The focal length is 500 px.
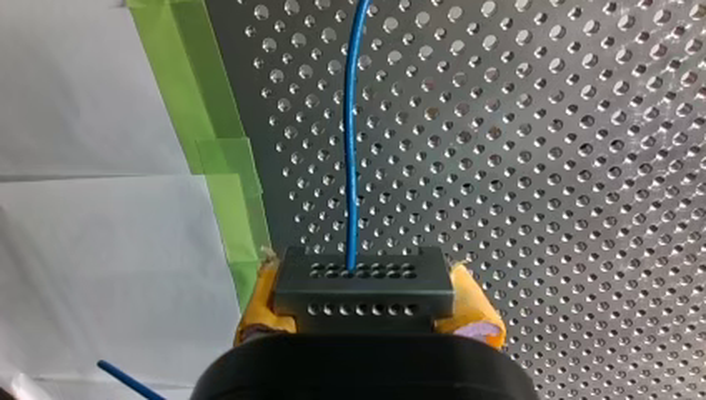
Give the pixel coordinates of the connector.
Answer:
(363, 270)

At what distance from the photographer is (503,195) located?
0.367 meters

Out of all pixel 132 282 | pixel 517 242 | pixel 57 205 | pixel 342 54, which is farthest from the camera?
pixel 132 282

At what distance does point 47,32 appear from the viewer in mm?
339

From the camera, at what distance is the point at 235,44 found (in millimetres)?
330

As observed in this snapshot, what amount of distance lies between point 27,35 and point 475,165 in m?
0.322

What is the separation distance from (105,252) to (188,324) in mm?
98

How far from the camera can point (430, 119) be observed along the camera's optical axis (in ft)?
1.131

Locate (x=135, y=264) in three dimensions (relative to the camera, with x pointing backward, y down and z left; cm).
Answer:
(-44.1, 4.4, 19.2)

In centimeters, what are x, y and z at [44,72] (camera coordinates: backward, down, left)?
(-35.5, -10.0, 22.0)

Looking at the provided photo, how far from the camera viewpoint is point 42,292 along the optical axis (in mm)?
479

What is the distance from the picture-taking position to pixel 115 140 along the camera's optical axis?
375mm

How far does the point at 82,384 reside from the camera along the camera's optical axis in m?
0.555

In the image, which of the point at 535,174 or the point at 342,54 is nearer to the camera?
the point at 342,54

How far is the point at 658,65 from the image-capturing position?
313mm

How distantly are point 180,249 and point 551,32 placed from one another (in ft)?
1.061

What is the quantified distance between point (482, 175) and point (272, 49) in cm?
17.1
